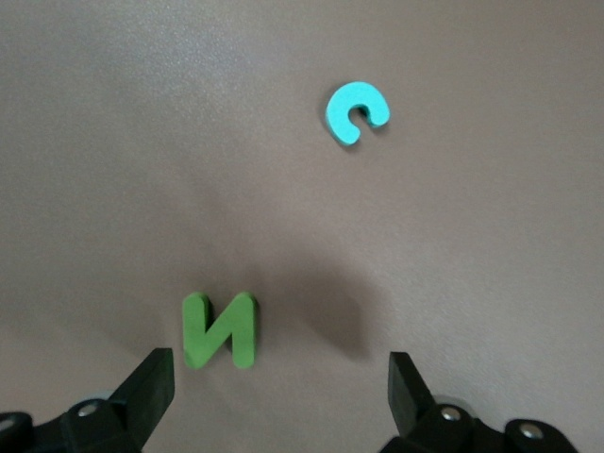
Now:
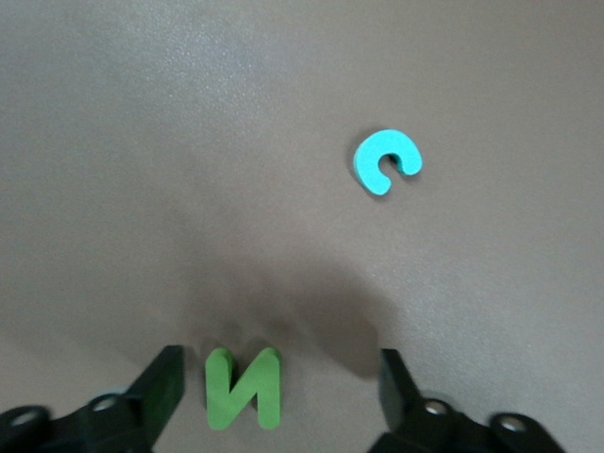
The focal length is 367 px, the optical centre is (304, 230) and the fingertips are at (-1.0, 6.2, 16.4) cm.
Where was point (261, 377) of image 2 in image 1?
[236, 318]
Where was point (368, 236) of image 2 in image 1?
[339, 185]
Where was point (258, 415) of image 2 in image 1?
[233, 356]
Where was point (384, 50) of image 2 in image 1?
[355, 7]
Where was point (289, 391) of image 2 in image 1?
[264, 336]
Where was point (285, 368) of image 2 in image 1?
[260, 312]
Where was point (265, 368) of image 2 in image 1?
[240, 309]
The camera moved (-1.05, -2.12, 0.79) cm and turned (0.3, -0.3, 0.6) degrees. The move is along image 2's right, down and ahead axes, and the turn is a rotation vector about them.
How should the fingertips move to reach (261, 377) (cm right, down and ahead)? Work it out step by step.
Match in image 1: (236, 318)
Lens distortion: small
Corrected for the turn = (236, 318) rotated by (-0.3, 0.3, -0.6) degrees = (239, 321)
Disparity in y = 321 - 377 = -56 px
Pixels from centre = 321 - 230 = 91 px
Depth = (focal length * move down - pixels from centre * move ahead) / disparity = (367 * (-2.12) - 91 * 0.79) / (-56) = (-778.04 - 71.89) / (-56) = -849.93 / (-56) = 15.2 cm
Right of the camera = (x - centre x) * depth / focal length = (261 - 304) * 15.2 / 367 = -1.8 cm
Down from the camera = (y - centre y) * depth / focal length = (377 - 230) * 15.2 / 367 = 6.1 cm
Offset = (right, down, depth) - fingertips = (-1.8, 6.1, 15.2) - (-1.0, 6.2, 16.4) = (-0.8, -0.1, -1.2) cm
Between the fingers? yes
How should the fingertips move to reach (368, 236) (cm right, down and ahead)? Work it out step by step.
Match in image 1: (339, 185)
Lens distortion: small
Corrected for the turn = (339, 185) rotated by (-0.3, 0.3, -0.6) degrees = (340, 187)
Disparity in y = 187 - 236 = -49 px
Pixels from centre = 187 - 230 = -43 px
Depth = (focal length * move down - pixels from centre * move ahead) / disparity = (367 * (-2.12) - (-43) * 0.79) / (-49) = (-778.04 - (-33.97)) / (-49) = -744.07 / (-49) = 15.2 cm
Right of the camera = (x - centre x) * depth / focal length = (368 - 304) * 15.2 / 367 = 2.7 cm
Down from the camera = (y - centre y) * depth / focal length = (236 - 230) * 15.2 / 367 = 0.2 cm
Offset = (right, down, depth) - fingertips = (2.7, 0.2, 15.2) - (-1.0, 6.2, 16.4) = (3.7, -6.0, -1.2) cm
Between the fingers? no
